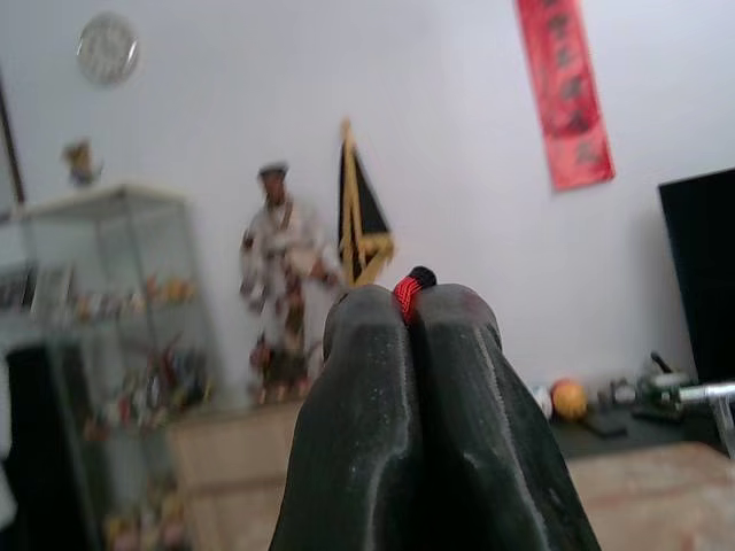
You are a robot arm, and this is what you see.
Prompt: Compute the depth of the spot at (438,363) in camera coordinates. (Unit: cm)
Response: 6.7 centimetres

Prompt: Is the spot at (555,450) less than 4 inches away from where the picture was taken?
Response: yep

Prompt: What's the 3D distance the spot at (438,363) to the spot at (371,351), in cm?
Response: 1.0 centimetres

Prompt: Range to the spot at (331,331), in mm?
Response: 82 millimetres

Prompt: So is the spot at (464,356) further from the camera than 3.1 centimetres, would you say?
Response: yep

